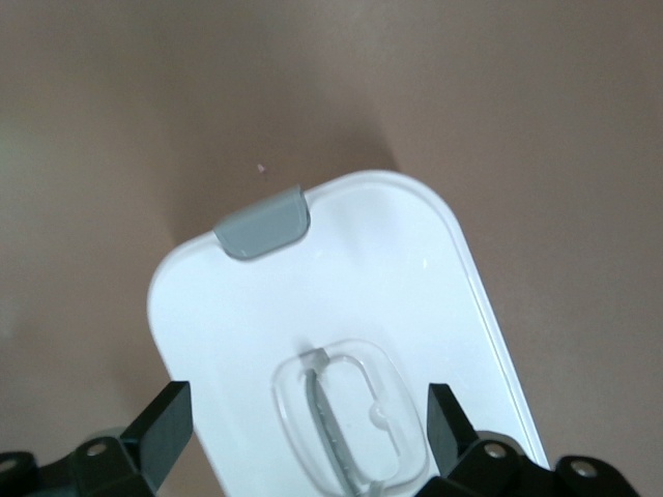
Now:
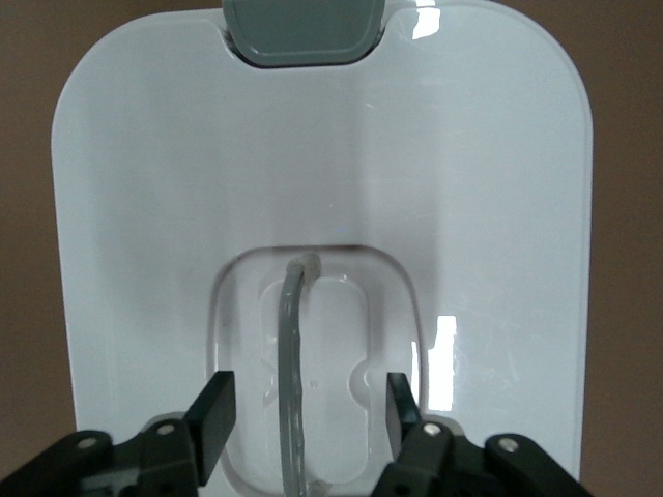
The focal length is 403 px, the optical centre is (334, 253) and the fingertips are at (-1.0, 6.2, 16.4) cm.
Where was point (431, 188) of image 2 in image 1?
[373, 295]
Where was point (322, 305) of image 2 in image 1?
[336, 379]
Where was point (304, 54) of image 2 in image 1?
[271, 244]
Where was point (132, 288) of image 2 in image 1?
[225, 403]
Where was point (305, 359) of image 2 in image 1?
[338, 414]
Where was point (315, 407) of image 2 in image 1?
[354, 439]
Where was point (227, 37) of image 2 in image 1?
[226, 248]
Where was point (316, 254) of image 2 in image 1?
[322, 351]
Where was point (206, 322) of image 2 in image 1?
[273, 409]
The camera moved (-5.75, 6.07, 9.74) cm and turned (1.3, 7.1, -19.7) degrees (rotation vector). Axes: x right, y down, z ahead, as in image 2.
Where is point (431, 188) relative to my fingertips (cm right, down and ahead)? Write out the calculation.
In image 1: (373, 295)
Lens distortion: small
With the camera's turn undone = (373, 295) rotated by (-1.3, -7.1, 19.7) degrees = (306, 306)
Parallax in x = 306 − 431 = -125 px
Pixels from centre = 306 − 334 = -28 px
Depth = (focal length × move right − pixels from centre × move ahead) ÷ parallax = (403 × (-5.75) − (-28) × 9.74) ÷ (-125) = (-2317.25 − (-272.72)) ÷ (-125) = -2044.53 ÷ (-125) = 16.4 cm
Right of the camera = (x − centre x) × depth ÷ focal length = (431 − 334) × 16.4 ÷ 403 = 3.9 cm
Down from the camera = (y − centre y) × depth ÷ focal length = (188 − 253) × 16.4 ÷ 403 = -2.6 cm
From the fingertips = (right, down, depth) − fingertips = (3.9, -2.6, 16.4) − (-1.0, 6.2, 16.4) = (4.9, -8.8, 0.0) cm
Between the fingers? no
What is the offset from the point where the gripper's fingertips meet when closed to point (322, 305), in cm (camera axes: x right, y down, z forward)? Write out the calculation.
In image 1: (336, 379)
Lens distortion: small
With the camera's turn undone = (336, 379) rotated by (-1.3, -7.1, 19.7) degrees = (241, 375)
Parallax in x = 241 − 322 = -81 px
Pixels from centre = 241 − 334 = -93 px
Depth = (focal length × move right − pixels from centre × move ahead) ÷ parallax = (403 × (-5.75) − (-93) × 9.74) ÷ (-81) = (-2317.25 − (-905.82)) ÷ (-81) = -1411.43 ÷ (-81) = 17.4 cm
Right of the camera = (x − centre x) × depth ÷ focal length = (322 − 334) × 17.4 ÷ 403 = -0.5 cm
Down from the camera = (y − centre y) × depth ÷ focal length = (305 − 253) × 17.4 ÷ 403 = 2.2 cm
From the fingertips = (right, down, depth) − fingertips = (-0.5, 2.2, 17.4) − (-1.0, 6.2, 16.4) = (0.5, -4.0, 1.0) cm
Between the fingers? no
